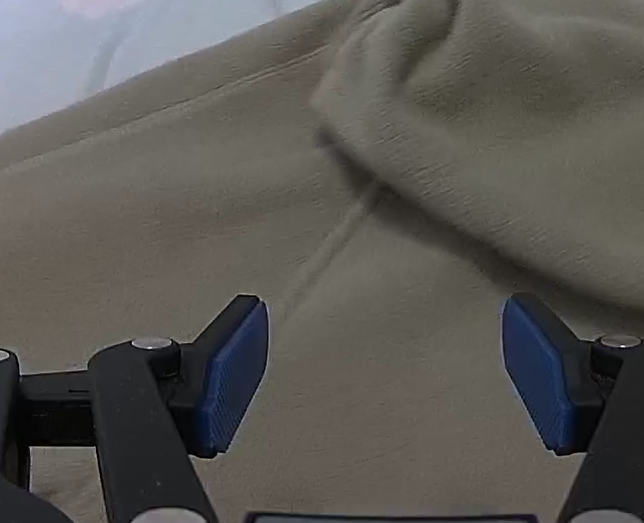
Query: What depth does the camera see the spot at pixel column 50, row 10 at?
(A) 17.5 inches (B) 38.3 inches (C) 3.7 inches (D) 8.0 inches
Result: A
Query: what is distance between the spot at pixel column 579, row 315 and the beige fleece hoodie at pixel column 107, row 264
(A) 2.2 inches (B) 4.1 inches (C) 1.2 inches (D) 7.7 inches
Result: D
Query: Estimate the camera's range to the beige fleece hoodie at pixel column 107, row 264.
(A) 4.2 inches (B) 7.2 inches (C) 12.1 inches (D) 2.5 inches
Result: C
Query: Checking: how far is the spot at pixel column 600, row 7 from my camera right now?
(A) 11.9 inches (B) 6.6 inches
Result: A
Query: In the actual world, the spot at pixel column 200, row 159 is how far from the spot at pixel column 50, row 10?
(A) 8.0 inches (B) 3.7 inches (C) 1.8 inches
Result: A
